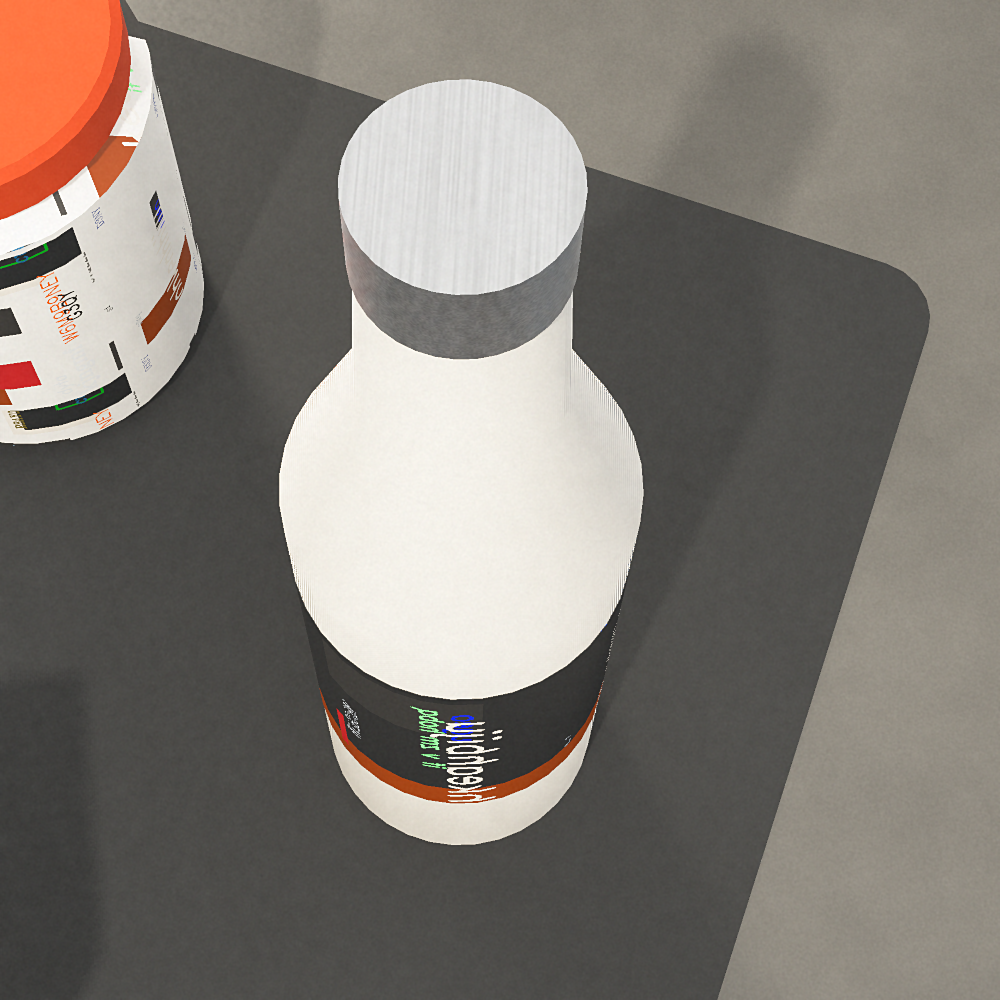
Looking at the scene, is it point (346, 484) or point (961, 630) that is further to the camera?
point (961, 630)

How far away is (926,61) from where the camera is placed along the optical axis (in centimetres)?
51.8

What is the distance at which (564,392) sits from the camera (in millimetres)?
273

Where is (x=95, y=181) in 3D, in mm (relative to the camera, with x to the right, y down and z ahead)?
(-81, -64, 388)

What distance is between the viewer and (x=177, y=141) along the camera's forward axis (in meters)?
0.504

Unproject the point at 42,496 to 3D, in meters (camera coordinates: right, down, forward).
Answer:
(-0.110, -0.001, 0.465)

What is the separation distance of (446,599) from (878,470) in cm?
20.3

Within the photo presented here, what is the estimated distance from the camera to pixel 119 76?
1.255 feet

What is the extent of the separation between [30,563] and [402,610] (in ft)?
0.606

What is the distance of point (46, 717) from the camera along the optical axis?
444 millimetres

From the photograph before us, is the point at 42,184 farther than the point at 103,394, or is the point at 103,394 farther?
the point at 103,394

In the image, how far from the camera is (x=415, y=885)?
0.432m

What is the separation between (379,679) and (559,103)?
22.9cm

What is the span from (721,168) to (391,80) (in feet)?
0.296

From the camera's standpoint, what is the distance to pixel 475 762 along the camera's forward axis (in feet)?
1.207

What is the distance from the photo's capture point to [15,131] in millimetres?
371

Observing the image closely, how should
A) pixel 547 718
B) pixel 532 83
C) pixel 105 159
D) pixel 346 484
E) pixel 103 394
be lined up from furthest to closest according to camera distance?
1. pixel 532 83
2. pixel 103 394
3. pixel 105 159
4. pixel 547 718
5. pixel 346 484

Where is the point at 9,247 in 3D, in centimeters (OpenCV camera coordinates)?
(-9.7, -5.0, 38.3)

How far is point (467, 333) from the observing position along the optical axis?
9.31 inches

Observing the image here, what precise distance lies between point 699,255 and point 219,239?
0.401 ft

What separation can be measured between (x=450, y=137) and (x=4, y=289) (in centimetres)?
18.6

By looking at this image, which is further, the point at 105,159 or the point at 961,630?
the point at 961,630

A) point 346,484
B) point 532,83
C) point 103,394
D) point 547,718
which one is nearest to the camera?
point 346,484
